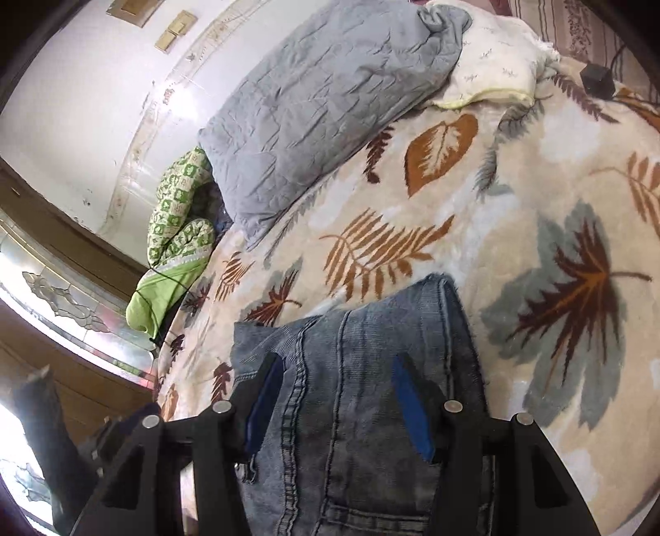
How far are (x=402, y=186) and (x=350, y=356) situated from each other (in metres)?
0.232

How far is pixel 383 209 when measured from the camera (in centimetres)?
29.4

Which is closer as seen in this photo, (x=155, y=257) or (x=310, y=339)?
(x=310, y=339)

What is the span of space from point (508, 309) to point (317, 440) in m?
0.145

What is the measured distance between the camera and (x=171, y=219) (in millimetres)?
597

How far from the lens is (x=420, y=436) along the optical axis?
7.1 centimetres

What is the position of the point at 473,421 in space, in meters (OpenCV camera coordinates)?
(0.045, 0.043, 0.065)

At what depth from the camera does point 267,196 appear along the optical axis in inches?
18.09

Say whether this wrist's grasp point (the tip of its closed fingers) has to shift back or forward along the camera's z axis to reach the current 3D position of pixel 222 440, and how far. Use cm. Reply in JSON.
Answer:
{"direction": "back", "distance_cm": 6.8}

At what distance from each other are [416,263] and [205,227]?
2.080 feet

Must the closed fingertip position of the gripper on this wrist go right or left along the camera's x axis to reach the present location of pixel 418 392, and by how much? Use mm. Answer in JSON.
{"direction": "right", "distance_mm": 30}

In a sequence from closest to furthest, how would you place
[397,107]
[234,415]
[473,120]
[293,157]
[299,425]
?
[234,415]
[299,425]
[473,120]
[397,107]
[293,157]

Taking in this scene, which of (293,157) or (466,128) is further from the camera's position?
(293,157)

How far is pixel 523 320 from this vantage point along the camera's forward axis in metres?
0.125

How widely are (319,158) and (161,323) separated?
648 mm

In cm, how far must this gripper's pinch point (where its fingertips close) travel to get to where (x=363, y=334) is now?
3.1

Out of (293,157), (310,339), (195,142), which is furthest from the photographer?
(195,142)

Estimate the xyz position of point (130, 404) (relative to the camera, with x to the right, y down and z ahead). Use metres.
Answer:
(-0.869, 0.486, 0.731)

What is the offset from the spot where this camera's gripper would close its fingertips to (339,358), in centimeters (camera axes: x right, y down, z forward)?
(0.2, 0.6, 2.6)

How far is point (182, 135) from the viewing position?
701 mm

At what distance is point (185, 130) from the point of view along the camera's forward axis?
27.07 inches

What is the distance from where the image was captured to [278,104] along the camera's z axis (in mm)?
381

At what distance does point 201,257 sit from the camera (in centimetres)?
63.4

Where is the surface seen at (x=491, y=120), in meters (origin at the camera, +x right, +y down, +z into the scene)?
(0.204, -0.222, 0.226)

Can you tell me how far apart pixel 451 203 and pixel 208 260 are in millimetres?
647

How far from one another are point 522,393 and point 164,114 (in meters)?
1.152

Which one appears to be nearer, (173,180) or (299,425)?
(299,425)
